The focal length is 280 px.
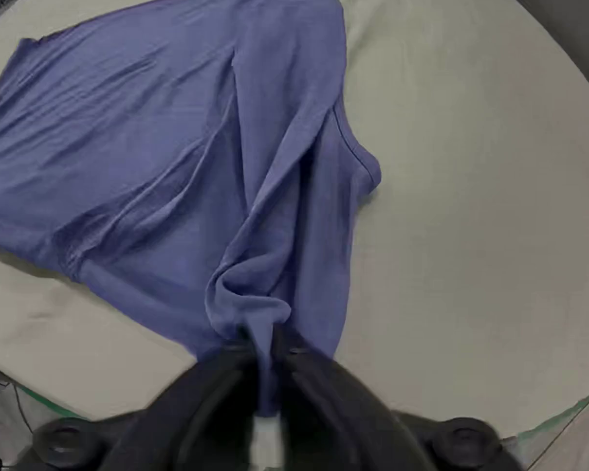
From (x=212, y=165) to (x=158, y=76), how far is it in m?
0.12

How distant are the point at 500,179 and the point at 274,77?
0.22 metres

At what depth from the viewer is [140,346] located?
0.17m

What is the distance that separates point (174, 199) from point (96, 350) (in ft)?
0.45

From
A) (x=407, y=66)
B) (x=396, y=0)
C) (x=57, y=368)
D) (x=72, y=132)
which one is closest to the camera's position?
(x=57, y=368)

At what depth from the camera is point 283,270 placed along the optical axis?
127 mm

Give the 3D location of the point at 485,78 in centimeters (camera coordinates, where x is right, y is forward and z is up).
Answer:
(22.8, 23.9, 17.4)

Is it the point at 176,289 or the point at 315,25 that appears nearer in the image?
the point at 176,289

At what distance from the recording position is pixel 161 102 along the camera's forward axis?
0.20 m

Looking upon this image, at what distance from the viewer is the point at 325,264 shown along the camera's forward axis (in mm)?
130

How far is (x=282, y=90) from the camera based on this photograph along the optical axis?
20.9 centimetres

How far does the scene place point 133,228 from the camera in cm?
17.1

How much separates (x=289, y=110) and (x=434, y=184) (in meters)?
0.13

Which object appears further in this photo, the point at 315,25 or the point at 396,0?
the point at 396,0

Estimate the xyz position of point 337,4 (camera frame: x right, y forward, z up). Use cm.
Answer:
(6.3, 26.8, 28.9)

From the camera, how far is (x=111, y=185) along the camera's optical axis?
0.588 ft

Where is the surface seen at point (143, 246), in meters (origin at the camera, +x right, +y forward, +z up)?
(-0.106, 0.175, -0.009)

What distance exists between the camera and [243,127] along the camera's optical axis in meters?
0.19

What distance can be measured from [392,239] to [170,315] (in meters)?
0.16

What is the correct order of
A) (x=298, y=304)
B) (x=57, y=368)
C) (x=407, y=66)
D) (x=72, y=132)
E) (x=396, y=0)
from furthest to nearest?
(x=396, y=0) → (x=407, y=66) → (x=72, y=132) → (x=57, y=368) → (x=298, y=304)

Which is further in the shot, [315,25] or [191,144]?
[315,25]

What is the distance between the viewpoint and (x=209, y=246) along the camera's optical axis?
6.90 inches

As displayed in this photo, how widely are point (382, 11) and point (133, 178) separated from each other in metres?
0.36
